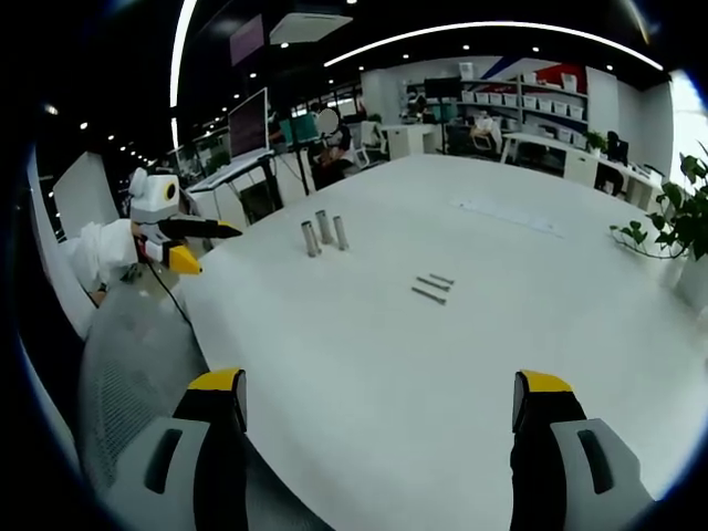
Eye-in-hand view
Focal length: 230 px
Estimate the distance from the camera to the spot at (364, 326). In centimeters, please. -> 28.0 centimetres
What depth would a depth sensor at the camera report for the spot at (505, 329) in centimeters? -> 23.8 centimetres
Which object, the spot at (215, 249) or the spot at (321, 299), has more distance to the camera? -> the spot at (215, 249)
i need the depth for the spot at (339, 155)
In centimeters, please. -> 232.1 centimetres
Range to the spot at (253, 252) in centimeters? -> 48.4 centimetres
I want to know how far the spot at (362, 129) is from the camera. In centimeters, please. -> 281.1 centimetres
